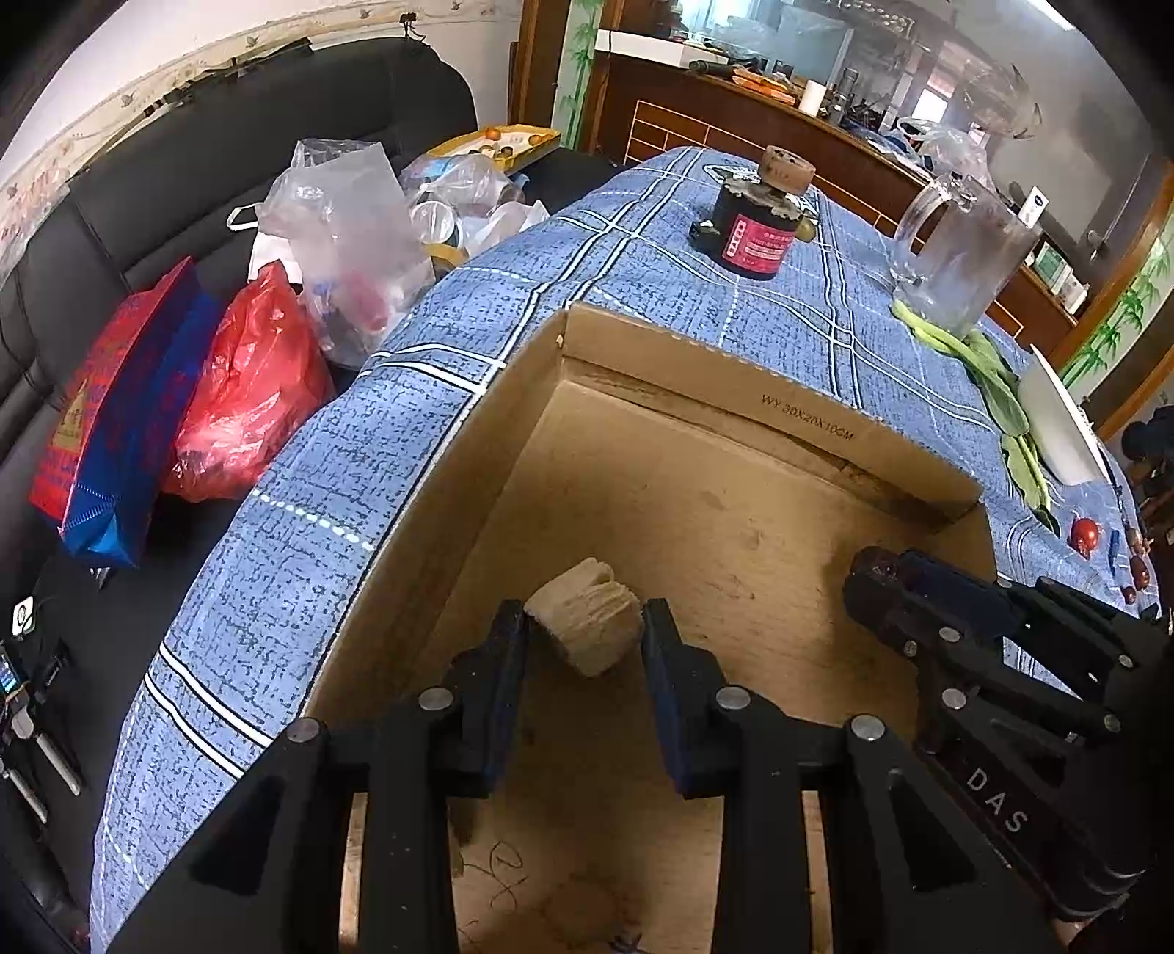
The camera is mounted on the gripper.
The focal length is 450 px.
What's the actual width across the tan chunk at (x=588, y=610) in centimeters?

2.2 cm

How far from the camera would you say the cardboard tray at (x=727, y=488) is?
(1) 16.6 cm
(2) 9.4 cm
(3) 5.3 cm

1

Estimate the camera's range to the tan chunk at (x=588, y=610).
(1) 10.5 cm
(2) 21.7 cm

1

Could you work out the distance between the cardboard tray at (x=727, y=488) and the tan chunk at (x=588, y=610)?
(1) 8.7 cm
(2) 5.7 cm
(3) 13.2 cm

1

